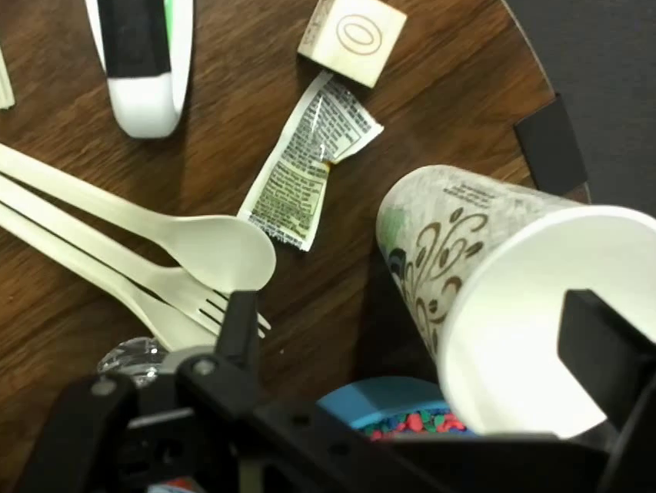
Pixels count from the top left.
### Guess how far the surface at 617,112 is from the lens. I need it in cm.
about 103.3 cm

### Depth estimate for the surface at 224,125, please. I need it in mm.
about 248 mm

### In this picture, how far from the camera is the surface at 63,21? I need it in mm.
about 218 mm

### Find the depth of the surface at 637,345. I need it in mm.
about 130 mm

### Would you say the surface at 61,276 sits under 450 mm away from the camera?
yes

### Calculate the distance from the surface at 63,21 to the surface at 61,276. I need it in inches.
about 4.3 in

